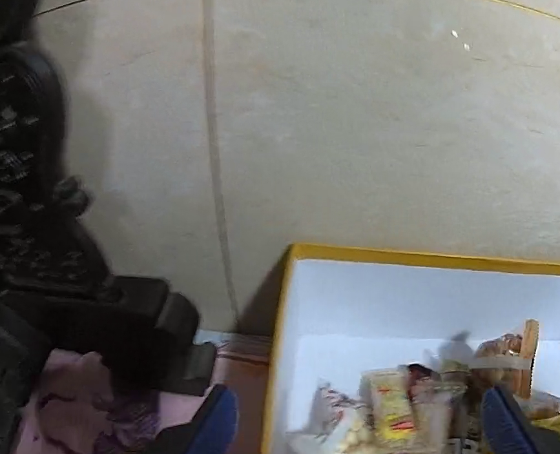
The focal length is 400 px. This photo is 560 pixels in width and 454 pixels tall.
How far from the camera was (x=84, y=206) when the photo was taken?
0.237 meters

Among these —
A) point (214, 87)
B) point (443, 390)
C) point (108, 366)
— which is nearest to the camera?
point (214, 87)

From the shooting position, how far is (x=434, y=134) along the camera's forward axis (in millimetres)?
257

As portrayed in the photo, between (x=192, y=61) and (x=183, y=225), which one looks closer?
(x=192, y=61)

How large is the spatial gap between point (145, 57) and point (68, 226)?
126 mm

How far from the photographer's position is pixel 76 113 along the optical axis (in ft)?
0.938

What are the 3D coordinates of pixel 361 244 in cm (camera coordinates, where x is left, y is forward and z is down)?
(-6.7, 32.1, 1.4)

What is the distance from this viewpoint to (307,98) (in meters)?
0.259

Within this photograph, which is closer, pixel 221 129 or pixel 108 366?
pixel 221 129

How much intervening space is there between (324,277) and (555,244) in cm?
20.9

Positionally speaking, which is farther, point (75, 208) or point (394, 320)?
point (394, 320)

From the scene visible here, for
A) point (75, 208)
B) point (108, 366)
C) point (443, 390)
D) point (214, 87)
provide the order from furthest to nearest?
point (108, 366) → point (443, 390) → point (214, 87) → point (75, 208)

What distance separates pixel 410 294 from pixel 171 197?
223 millimetres

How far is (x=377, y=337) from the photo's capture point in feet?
1.231

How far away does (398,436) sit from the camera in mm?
240

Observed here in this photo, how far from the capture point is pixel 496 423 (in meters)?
0.087

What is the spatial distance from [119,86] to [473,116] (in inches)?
10.06

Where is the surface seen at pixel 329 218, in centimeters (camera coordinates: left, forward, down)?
(-3.9, 31.1, -0.7)

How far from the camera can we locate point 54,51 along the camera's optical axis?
0.256 metres

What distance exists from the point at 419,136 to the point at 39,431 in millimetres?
420

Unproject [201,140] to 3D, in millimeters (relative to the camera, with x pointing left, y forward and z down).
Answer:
(60, 288, -65)

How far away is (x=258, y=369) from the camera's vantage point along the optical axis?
36.1 cm

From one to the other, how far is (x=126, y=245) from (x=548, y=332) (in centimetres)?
44.1
